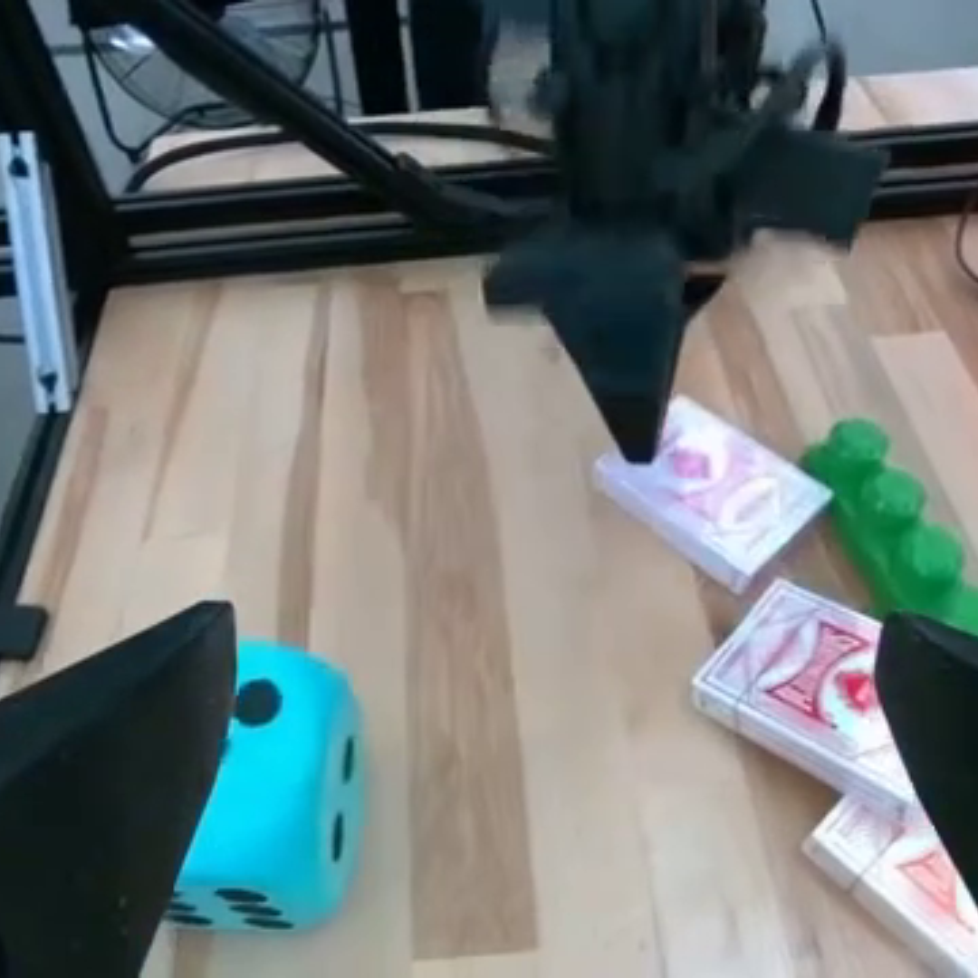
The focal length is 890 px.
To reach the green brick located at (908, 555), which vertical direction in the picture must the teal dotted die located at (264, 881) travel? Up.
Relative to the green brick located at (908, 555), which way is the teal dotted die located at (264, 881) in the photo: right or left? Left.
